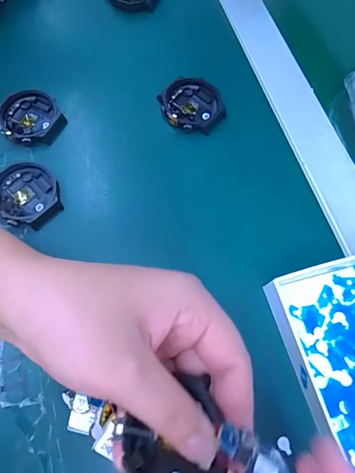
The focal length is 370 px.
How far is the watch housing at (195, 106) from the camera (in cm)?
31.2
